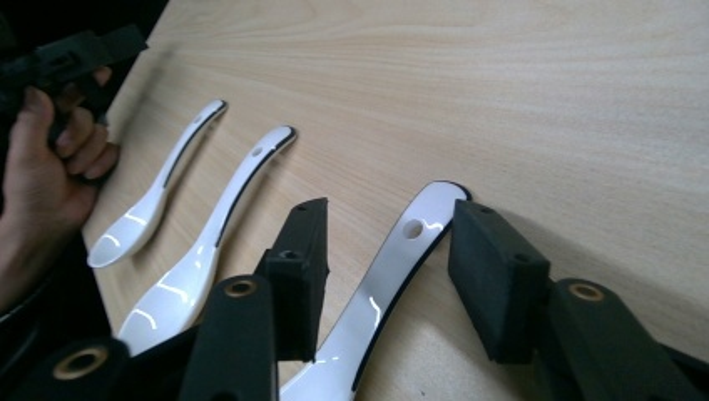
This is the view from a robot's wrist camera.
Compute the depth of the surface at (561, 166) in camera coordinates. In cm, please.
10.0 cm.
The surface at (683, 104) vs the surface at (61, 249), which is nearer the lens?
The surface at (683, 104).
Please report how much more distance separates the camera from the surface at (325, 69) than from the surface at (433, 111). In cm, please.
5.4 cm.
